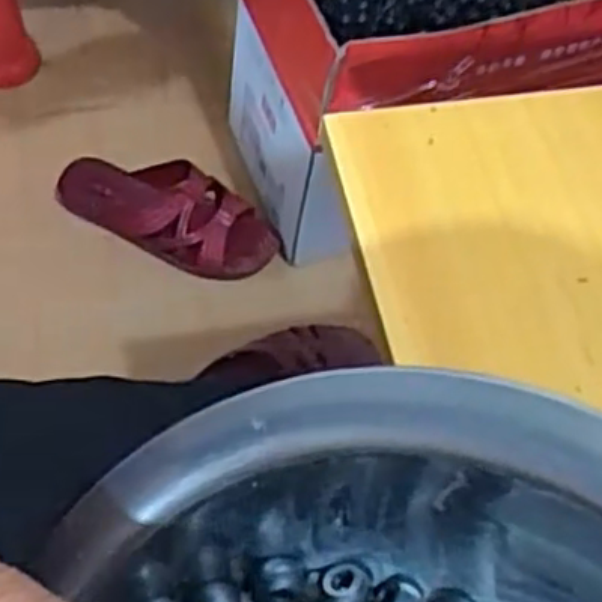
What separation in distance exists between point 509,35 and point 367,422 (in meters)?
0.580

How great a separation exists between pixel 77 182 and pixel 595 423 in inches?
32.20

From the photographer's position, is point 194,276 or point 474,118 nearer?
point 474,118

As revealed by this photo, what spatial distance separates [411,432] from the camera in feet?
0.870

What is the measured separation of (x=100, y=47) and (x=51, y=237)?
283 mm

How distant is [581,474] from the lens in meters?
0.235

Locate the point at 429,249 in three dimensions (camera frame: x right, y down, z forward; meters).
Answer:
(0.055, -0.023, 0.405)

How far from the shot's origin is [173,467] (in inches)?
11.64

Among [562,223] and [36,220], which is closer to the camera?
[562,223]

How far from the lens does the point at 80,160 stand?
982 mm

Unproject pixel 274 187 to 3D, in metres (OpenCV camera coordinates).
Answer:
(-0.027, -0.115, 0.942)

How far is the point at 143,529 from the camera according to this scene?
11.84 inches

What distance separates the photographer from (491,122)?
0.439 metres

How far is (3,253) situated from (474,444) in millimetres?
772

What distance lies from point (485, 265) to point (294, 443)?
6.32 inches

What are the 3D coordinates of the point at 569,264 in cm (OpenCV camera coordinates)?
(11.4, -1.6, 40.2)

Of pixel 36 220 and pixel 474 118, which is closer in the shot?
pixel 474 118

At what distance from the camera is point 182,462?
29.5 cm

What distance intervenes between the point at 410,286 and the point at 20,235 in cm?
64.1

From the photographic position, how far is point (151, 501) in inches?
11.74

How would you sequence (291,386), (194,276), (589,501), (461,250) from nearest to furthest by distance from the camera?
(589,501)
(291,386)
(461,250)
(194,276)

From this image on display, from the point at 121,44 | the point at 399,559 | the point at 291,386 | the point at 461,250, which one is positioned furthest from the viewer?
the point at 121,44

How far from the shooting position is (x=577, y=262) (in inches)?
15.83
